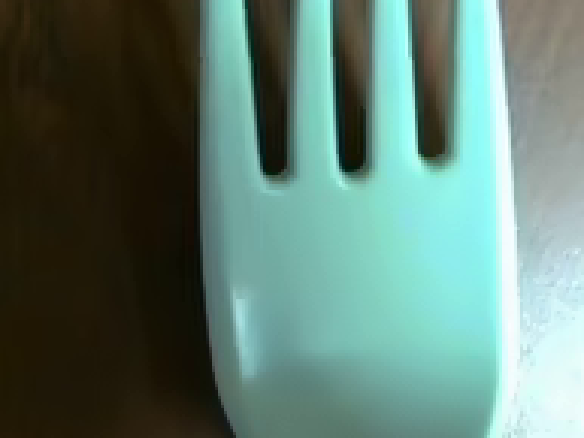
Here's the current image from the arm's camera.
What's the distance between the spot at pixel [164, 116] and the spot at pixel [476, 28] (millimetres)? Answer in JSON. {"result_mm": 25}
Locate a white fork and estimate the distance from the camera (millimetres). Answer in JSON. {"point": [355, 312], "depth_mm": 78}
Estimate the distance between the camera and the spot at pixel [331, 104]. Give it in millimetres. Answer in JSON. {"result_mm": 76}
